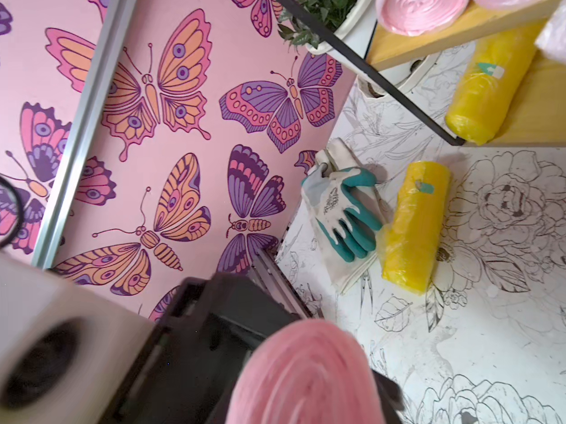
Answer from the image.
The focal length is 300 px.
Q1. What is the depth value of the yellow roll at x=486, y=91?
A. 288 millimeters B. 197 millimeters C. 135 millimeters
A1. A

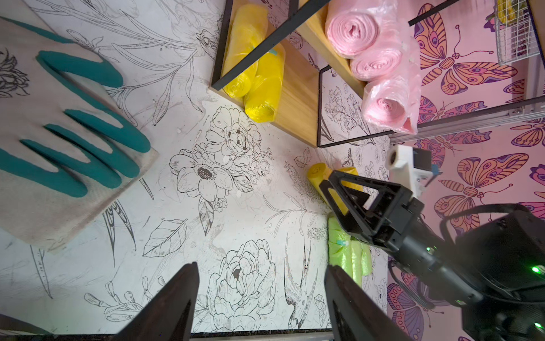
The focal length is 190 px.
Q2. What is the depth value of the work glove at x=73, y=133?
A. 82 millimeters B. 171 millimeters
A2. B

